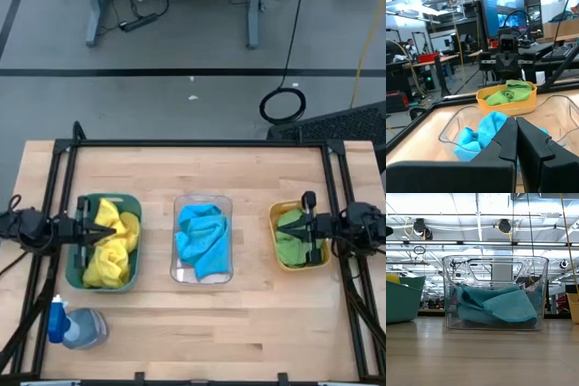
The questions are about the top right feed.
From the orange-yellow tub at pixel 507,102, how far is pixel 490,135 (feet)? 0.8 feet
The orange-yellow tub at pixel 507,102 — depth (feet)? 1.9 feet
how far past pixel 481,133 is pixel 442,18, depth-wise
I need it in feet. 16.3 feet
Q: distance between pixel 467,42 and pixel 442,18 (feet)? 3.4 feet
